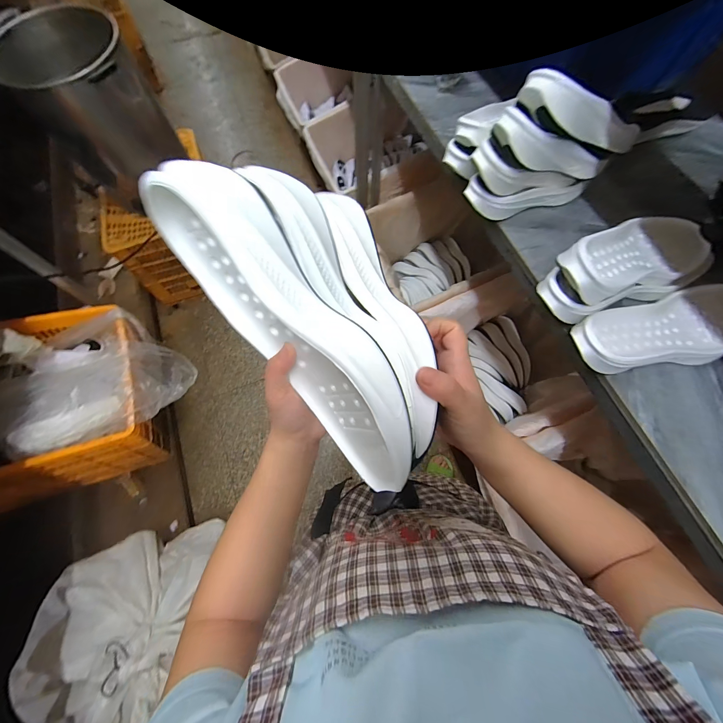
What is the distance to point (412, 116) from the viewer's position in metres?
0.720

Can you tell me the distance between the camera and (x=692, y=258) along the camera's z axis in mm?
499

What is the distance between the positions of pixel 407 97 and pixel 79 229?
6.725ft

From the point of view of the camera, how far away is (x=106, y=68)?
92.0 cm

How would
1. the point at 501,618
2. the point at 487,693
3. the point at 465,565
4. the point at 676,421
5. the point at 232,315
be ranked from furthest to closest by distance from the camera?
the point at 676,421
the point at 232,315
the point at 465,565
the point at 501,618
the point at 487,693

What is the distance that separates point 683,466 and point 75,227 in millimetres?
2649

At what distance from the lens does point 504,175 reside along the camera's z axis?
494 millimetres

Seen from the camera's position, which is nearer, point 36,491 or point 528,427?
point 528,427

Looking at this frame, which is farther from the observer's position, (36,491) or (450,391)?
(36,491)

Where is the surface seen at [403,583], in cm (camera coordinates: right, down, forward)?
(2.9, 15.6, 21.4)

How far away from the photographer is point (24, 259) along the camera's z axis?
2.719ft

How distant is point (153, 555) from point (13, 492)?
0.452m

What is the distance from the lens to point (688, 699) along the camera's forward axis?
0.147 metres

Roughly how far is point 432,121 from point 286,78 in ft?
4.430

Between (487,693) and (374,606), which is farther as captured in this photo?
(374,606)

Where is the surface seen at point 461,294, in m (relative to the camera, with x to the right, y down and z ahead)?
(0.329, -0.221, 1.004)

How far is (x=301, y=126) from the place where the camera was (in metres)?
1.406

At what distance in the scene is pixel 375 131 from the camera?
0.982 m

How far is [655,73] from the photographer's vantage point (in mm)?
676

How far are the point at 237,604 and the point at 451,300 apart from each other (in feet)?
3.060

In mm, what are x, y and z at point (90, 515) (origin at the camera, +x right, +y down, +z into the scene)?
(-1019, 579, 1151)

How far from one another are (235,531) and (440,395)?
24.5cm

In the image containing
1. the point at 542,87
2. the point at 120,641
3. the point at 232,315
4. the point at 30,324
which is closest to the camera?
the point at 232,315
